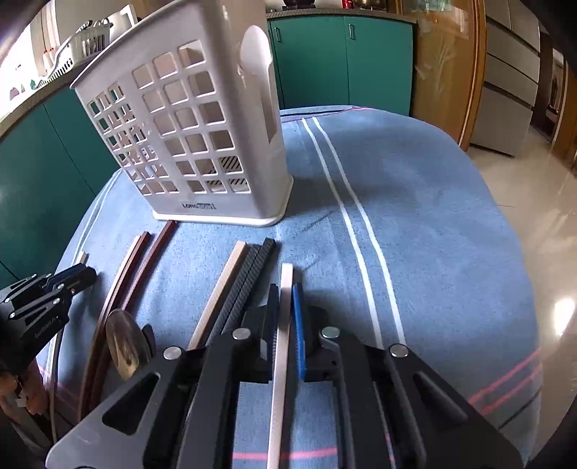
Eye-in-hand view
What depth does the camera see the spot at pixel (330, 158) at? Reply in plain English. It's roughly 20.3 centimeters from the lens.
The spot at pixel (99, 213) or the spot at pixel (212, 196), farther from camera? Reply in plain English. The spot at pixel (99, 213) is more distant.
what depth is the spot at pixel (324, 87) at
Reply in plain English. It's about 115.3 centimeters away.
